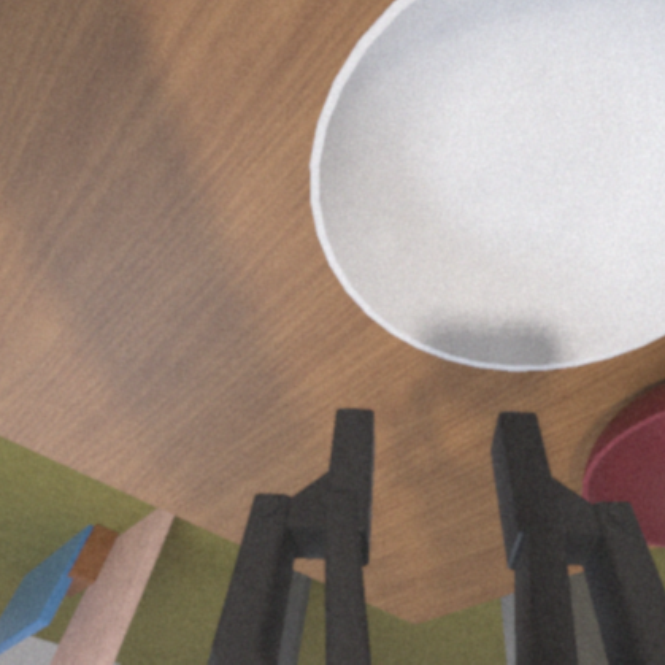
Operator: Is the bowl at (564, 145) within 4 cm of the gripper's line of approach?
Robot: no
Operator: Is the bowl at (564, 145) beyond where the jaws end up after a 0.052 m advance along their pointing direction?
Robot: yes
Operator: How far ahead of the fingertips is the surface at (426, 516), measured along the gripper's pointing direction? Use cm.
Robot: Around 11.8 cm to go.
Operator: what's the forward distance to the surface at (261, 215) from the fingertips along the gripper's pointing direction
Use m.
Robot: About 0.128 m, forward only.
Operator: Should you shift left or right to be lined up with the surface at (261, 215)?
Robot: Left, no doubt.
